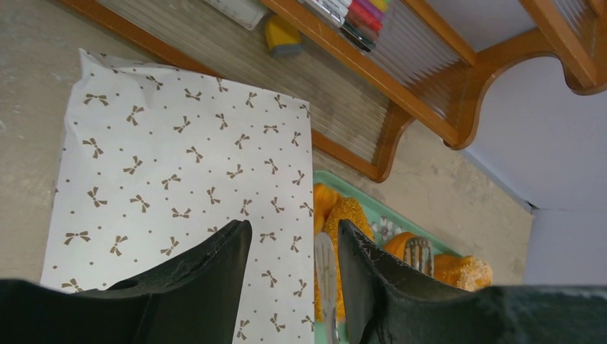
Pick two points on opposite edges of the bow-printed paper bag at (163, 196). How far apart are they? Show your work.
True size ≈ 23.6 cm
Edges: (59, 177), (312, 225)
Apparent size = √((312 - 59)² + (225 - 177)²) = 258 px
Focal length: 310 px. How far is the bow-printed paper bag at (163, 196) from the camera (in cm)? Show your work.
Depth = focal length · true size / apparent size = 310 · 23.6 / 258 = 28.4 cm
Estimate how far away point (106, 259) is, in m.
0.27
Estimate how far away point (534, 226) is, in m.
0.82
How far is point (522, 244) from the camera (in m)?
0.76
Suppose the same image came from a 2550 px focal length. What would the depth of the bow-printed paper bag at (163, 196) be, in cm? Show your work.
Depth = focal length · true size / apparent size = 2550 · 23.6 / 258 = 233.3 cm
